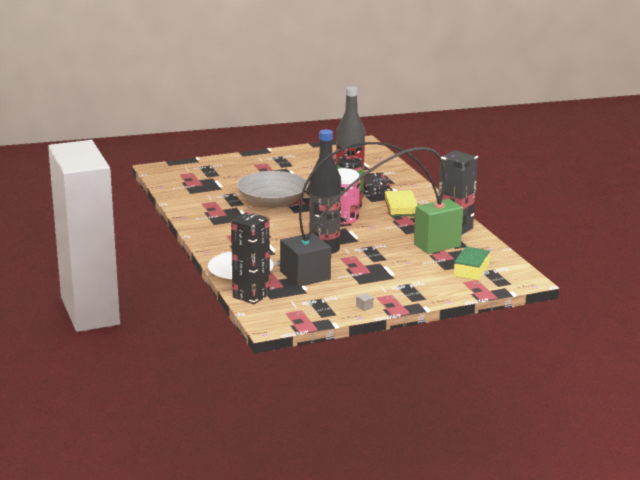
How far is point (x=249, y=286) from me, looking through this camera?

2.82m

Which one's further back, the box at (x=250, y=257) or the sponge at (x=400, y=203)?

The sponge

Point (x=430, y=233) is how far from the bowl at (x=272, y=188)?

0.55m

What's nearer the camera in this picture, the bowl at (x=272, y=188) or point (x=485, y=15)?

The bowl at (x=272, y=188)

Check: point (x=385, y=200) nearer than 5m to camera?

Yes

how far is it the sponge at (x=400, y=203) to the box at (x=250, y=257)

0.64m

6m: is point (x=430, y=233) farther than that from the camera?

No

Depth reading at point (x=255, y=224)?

2.76m

